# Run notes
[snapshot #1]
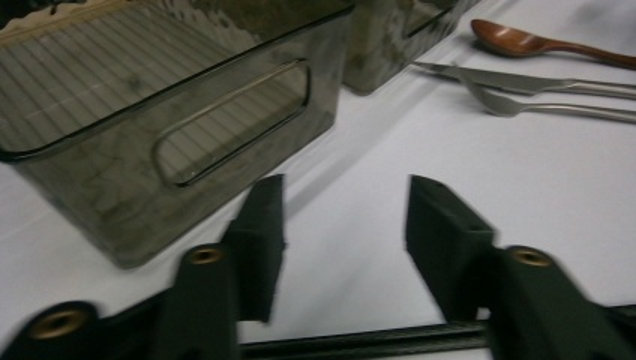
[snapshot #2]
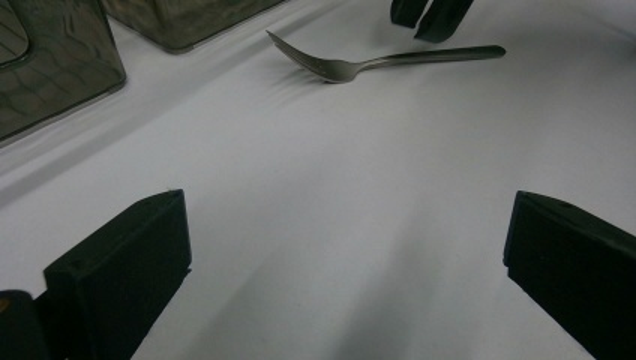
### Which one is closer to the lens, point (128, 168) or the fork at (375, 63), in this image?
That would be point (128, 168).

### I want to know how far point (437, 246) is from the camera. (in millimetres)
Depth: 147 mm.

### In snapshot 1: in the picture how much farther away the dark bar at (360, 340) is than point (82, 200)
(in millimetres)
About 28 mm further away.

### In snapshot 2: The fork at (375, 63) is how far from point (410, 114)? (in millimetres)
50 mm or so.

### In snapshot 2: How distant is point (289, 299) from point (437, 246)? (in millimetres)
Best guess: 70 mm.

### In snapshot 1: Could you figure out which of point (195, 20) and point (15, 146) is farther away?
Point (195, 20), by depth.

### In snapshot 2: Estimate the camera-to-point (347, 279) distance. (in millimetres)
Approximately 132 mm.

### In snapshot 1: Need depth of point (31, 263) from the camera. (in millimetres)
It's roughly 155 mm from the lens.

